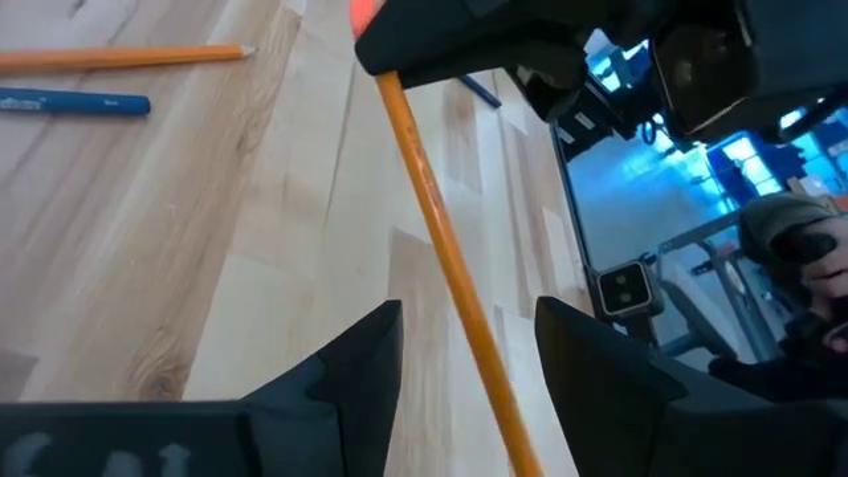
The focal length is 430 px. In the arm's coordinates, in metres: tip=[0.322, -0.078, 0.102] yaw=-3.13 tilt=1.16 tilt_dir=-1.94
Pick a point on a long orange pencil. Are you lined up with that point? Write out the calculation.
Long orange pencil: at (89, 58)
Spot straight below the gripper: (280, 414)
Offset right in the picture ≈ -0.122 m
Offset up in the picture ≈ 0.121 m
Picture right, in the arm's axes = (cos(yaw), sin(yaw)) = (cos(-3.13), sin(-3.13)) = (-1.000, -0.012)
Picture up, in the arm's axes = (-sin(yaw), cos(yaw)) = (0.012, -1.000)
Move = offset right * picture right + offset up * picture up = -0.122 * (-1.000, -0.012) + 0.121 * (0.012, -1.000) = (0.123, -0.120) m
Goal = tip + move = (0.322, -0.078) + (0.123, -0.120) = (0.445, -0.198) m
Distance to move = sqrt(0.123^2 + (-0.120)^2) = 0.172 m
Lined up (within 0.02 m)? 0.172 >= 0.02, so no
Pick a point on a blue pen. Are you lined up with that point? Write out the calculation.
Blue pen: at (93, 105)
Spot straight below the gripper: (280, 414)
Offset right in the picture ≈ -0.111 m
Offset up in the picture ≈ 0.100 m
Picture right, in the arm's axes = (cos(yaw), sin(yaw)) = (cos(-3.13), sin(-3.13)) = (-1.000, -0.012)
Picture up, in the arm's axes = (-sin(yaw), cos(yaw)) = (0.012, -1.000)
Move = offset right * picture right + offset up * picture up = -0.111 * (-1.000, -0.012) + 0.100 * (0.012, -1.000) = (0.112, -0.099) m
Goal = tip + move = (0.322, -0.078) + (0.112, -0.099) = (0.434, -0.177) m
Distance to move = sqrt(0.112^2 + (-0.099)^2) = 0.149 m
Lined up (within 0.02 m)? 0.149 >= 0.02, so no
